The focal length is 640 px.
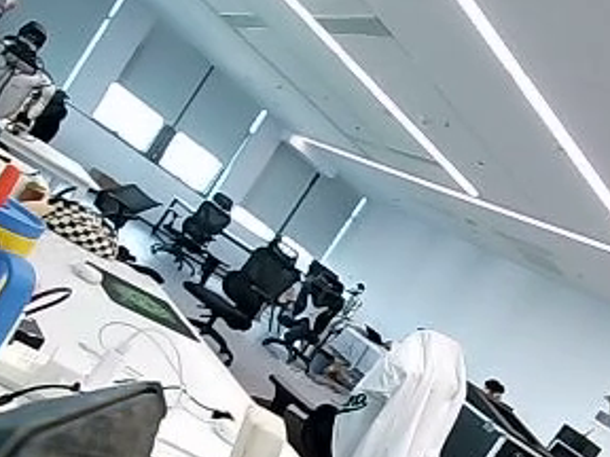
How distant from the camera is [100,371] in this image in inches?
32.53

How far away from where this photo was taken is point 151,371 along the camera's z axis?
111.1cm

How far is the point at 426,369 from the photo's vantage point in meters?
2.078

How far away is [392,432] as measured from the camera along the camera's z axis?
79.85 inches

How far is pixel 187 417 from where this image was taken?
39.30 inches
